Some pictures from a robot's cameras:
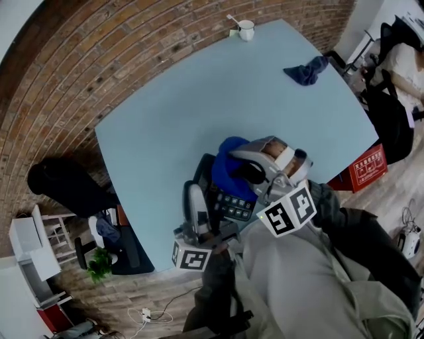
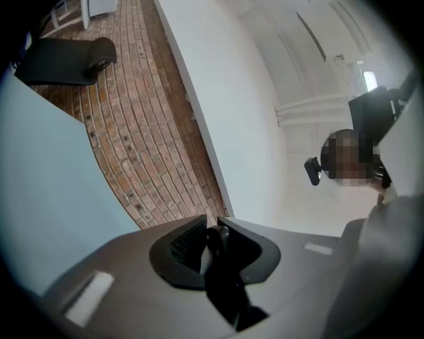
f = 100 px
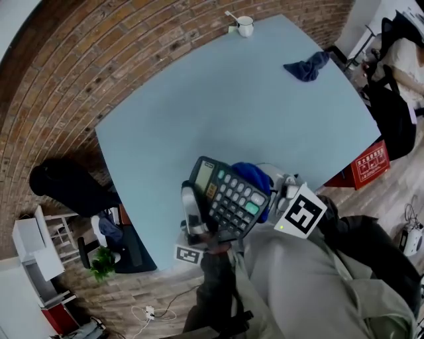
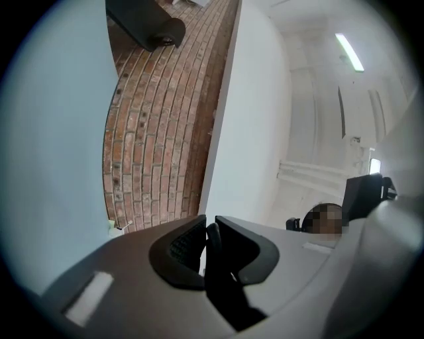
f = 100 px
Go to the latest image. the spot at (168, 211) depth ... 693mm
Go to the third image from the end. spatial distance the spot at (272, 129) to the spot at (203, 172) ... 1110mm
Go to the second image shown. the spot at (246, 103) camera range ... 810mm
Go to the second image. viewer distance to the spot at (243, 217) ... 933mm
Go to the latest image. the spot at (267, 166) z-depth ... 1167mm
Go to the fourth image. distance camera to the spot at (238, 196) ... 915mm
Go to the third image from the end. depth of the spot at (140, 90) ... 453mm
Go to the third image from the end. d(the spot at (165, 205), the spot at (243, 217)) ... 756mm
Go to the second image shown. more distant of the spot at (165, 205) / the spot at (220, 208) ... the spot at (220, 208)
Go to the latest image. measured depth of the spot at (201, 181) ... 805mm
